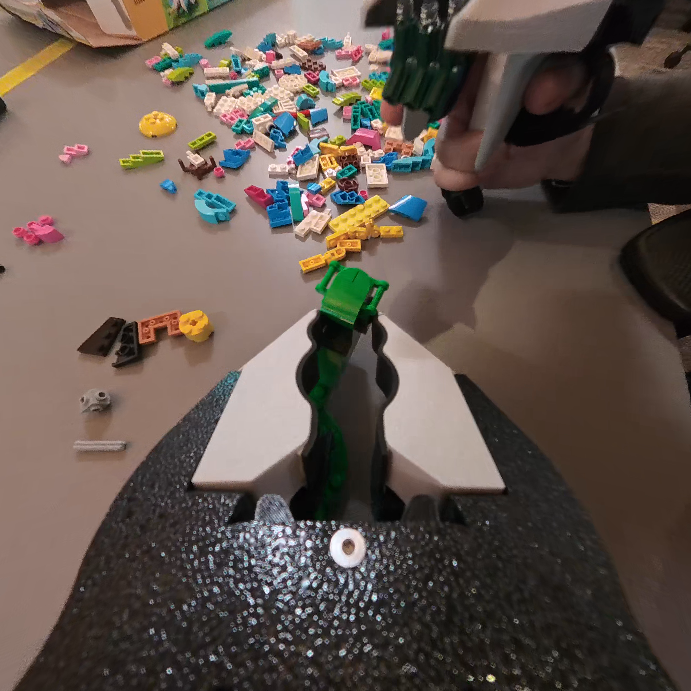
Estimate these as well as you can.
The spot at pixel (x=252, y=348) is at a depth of 17.3 cm.
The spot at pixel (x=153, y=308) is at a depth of 18.2 cm.
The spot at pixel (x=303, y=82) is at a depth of 28.7 cm.
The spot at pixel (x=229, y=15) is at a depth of 35.8 cm.
